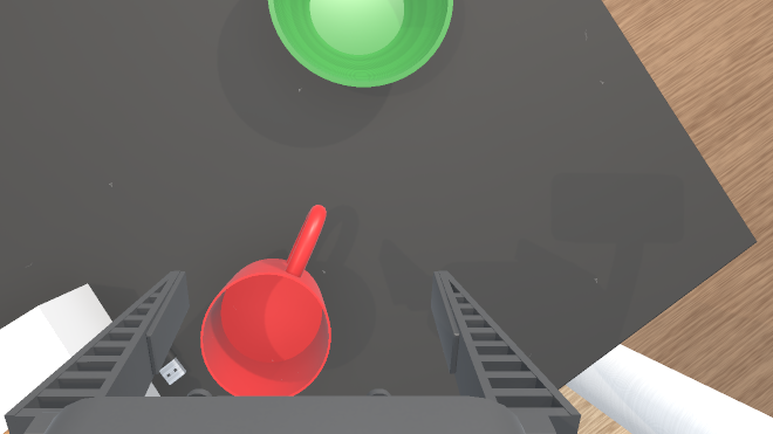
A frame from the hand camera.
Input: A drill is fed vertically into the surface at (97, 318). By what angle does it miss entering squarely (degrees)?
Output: 90
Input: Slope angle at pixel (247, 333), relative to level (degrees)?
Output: 0
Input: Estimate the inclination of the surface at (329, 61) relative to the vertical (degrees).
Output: 47
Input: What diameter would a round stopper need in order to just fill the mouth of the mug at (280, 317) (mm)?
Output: 68
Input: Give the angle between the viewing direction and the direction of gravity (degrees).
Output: 11
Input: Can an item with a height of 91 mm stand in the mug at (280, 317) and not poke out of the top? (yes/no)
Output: no
